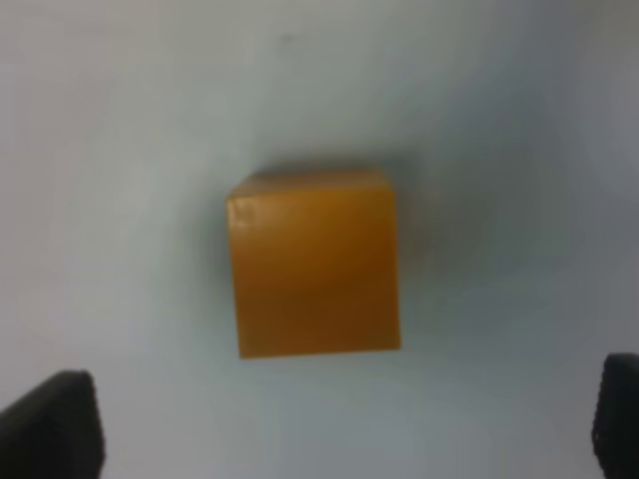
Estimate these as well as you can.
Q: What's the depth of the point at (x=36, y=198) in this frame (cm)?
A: 16.9
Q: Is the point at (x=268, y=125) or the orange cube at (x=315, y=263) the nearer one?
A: orange cube at (x=315, y=263)
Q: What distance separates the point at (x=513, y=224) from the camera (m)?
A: 0.175
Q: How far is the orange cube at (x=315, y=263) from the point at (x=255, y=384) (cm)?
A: 5.8
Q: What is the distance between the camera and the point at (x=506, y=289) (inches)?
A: 7.0
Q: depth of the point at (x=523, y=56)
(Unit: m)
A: 0.165
